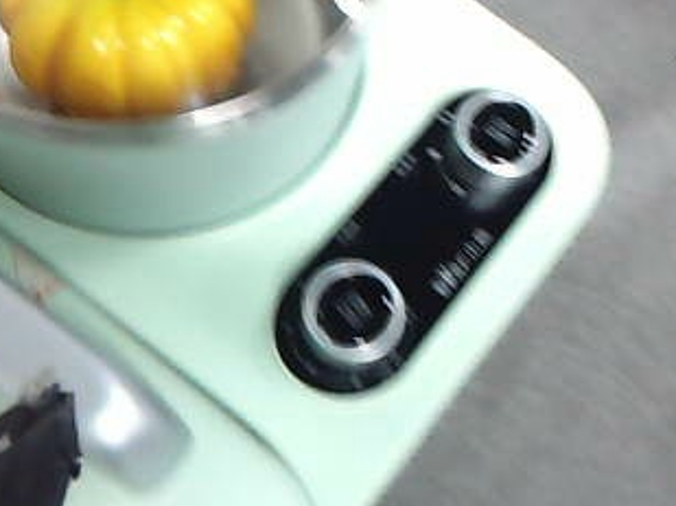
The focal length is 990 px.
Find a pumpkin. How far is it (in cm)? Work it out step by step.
Location: (127, 25)
Endpoints: (0, 10), (251, 18)
Span in pixels = √((251 - 0)² + (18 - 10)²) = 251 px
Actual span ≈ 7.6 cm
Distance = focal length · actual span / span in pixels = 990 · 7.6 / 251 = 30.0 cm
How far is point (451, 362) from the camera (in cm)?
34.1
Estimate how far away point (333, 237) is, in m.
0.348
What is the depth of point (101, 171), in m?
0.286
